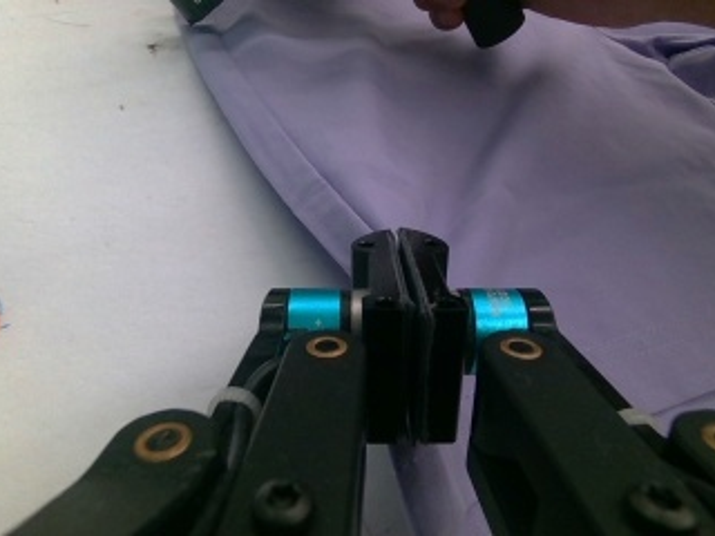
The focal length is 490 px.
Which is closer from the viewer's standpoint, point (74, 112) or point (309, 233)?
point (309, 233)

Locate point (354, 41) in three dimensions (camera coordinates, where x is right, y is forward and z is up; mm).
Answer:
(-1, 207, 97)

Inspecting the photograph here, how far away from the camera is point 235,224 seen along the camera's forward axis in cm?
15.1

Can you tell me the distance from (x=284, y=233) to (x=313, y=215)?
1.1 cm

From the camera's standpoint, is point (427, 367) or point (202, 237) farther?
point (202, 237)

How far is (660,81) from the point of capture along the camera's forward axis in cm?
23.6

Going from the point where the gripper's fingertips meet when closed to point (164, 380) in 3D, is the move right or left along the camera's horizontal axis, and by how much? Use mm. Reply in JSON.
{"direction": "left", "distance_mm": 56}

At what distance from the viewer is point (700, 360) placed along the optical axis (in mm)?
142

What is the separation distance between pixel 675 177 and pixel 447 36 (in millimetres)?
118

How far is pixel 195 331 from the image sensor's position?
5.01 inches

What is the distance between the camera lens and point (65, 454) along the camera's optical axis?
0.105m

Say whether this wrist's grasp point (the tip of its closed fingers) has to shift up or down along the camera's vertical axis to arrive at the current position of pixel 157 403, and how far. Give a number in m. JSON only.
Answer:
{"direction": "down", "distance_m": 0.025}

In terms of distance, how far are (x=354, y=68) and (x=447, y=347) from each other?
0.151 m

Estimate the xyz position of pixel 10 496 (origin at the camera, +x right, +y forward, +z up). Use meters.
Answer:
(-0.072, 0.098, -0.047)

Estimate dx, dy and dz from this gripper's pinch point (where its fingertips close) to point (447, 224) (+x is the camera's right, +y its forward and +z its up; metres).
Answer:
(0.022, 0.050, 0.022)

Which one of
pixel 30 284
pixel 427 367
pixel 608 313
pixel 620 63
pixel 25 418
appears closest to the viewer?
pixel 427 367

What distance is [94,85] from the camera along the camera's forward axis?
18.2cm

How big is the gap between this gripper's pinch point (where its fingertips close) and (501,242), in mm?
66

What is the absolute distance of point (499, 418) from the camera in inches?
2.68

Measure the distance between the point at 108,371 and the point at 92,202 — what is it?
59 millimetres

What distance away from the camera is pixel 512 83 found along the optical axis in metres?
0.217

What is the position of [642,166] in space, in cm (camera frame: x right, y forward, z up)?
(11.8, 20.0, 4.2)

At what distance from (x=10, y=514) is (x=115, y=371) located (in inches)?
1.34

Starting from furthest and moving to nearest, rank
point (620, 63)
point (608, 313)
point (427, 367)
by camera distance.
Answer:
point (620, 63), point (608, 313), point (427, 367)

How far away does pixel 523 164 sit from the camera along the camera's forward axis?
0.616ft

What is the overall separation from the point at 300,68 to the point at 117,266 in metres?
0.109

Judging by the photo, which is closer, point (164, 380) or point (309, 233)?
point (164, 380)
